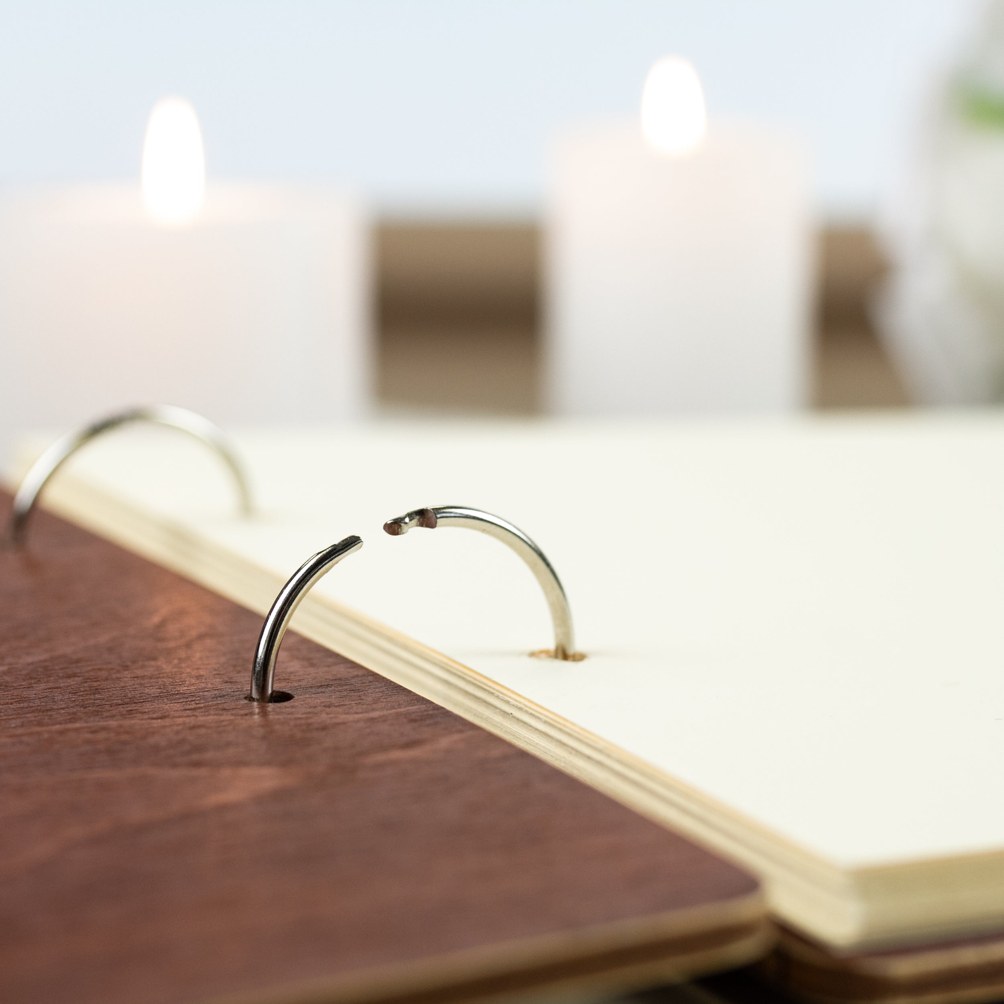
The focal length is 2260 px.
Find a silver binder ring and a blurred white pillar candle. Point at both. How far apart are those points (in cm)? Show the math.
Silver binder ring: pixel (105, 427), depth ≈ 34.2 cm
Blurred white pillar candle: pixel (678, 261), depth ≈ 55.5 cm
Offset in the image plane ≈ 11.4 cm
Depth offset = 55.5 - 34.2 = 21.3 cm
Total distance = √(offset in the image plane² + depth offset²) = √(11.4² + 21.3²) = 24.2 cm
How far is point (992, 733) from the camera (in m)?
0.279
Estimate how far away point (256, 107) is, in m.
0.760
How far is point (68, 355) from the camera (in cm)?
50.8
